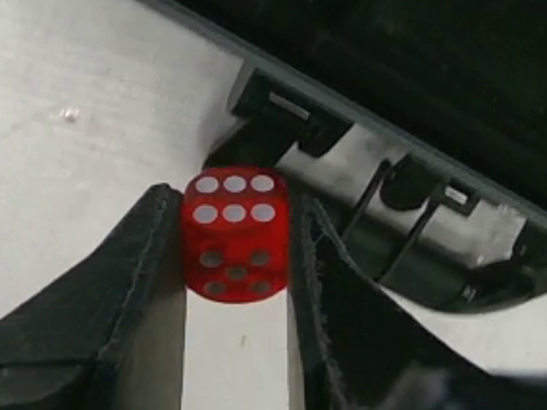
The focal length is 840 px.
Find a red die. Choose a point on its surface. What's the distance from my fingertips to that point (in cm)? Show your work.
Where the fingertips would meet: pixel (240, 211), depth ≈ 14.9 cm
Red die: pixel (235, 201), depth ≈ 13.4 cm
Forward = object depth - fingertip depth = 13.4 - 14.9 = -1.5 cm
Right of the fingertips ≈ 0.0 cm
Down from the fingertips ≈ -0.3 cm
Distance = √(forward² + right² + down²) = √((-1.5)² + 0.0² + (-0.3)²) = 1.5 cm
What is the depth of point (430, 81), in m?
0.270
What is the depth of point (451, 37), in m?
0.290
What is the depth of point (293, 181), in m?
0.293
